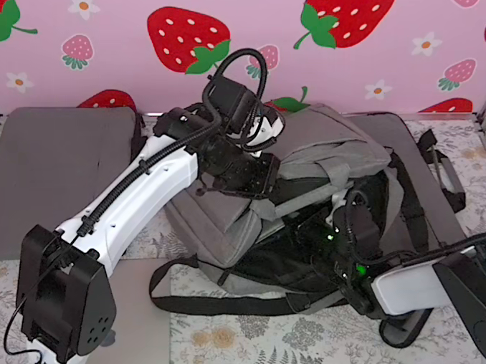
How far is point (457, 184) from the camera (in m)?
1.11
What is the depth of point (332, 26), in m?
1.09
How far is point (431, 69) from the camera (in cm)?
117.5
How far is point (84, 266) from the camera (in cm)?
50.6
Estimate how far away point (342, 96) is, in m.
1.24
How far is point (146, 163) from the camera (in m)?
0.59
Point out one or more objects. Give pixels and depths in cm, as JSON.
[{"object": "dark grey laptop sleeve", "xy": [46, 161], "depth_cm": 120.1}, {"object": "dark grey laptop sleeve with handle", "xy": [419, 211], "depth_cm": 94.7}]
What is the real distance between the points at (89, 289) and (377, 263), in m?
0.47
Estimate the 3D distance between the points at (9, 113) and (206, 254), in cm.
65.7
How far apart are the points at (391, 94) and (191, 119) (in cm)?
74.3
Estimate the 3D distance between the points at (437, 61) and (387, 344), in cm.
64.0
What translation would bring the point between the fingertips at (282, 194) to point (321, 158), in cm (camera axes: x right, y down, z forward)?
6.1, -5.8, -0.9
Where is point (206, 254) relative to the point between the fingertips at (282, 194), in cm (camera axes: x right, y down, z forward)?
-12.4, 10.2, 2.1
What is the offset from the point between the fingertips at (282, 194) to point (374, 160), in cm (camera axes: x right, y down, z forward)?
15.2, -5.6, 0.9
